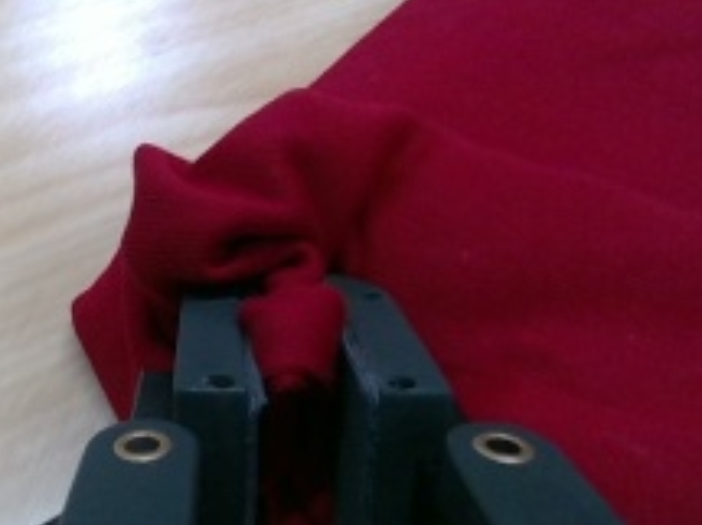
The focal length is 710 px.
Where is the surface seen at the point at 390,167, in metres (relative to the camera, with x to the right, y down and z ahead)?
(0.007, -0.018, 0.142)

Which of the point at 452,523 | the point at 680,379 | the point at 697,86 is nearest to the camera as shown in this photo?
the point at 452,523

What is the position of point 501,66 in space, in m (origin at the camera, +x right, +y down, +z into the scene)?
(0.036, -0.048, 0.186)

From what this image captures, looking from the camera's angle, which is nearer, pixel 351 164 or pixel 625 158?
pixel 351 164

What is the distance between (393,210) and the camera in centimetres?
13.7

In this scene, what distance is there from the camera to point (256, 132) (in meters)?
0.117

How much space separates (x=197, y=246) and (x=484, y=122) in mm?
98

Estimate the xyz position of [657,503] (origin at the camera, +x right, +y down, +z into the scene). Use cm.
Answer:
(4.0, 3.2, 10.0)

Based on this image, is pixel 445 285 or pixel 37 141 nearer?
pixel 445 285

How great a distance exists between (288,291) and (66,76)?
0.108m

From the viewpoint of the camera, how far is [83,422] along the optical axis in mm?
111

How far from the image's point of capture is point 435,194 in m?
0.142

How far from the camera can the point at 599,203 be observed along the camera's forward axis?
147 millimetres

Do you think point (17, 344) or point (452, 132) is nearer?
point (17, 344)

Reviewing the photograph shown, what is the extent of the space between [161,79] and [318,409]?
4.42 inches

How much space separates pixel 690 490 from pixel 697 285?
4.1cm

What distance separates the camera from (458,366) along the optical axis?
0.391ft

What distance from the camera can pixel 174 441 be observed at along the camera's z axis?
0.225 ft

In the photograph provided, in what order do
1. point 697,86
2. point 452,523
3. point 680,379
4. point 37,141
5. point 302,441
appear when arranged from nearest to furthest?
point 452,523
point 302,441
point 680,379
point 37,141
point 697,86

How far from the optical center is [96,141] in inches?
6.15

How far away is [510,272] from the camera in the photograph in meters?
0.130

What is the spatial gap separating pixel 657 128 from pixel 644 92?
1.1 cm

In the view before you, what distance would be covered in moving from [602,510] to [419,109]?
12.2 cm
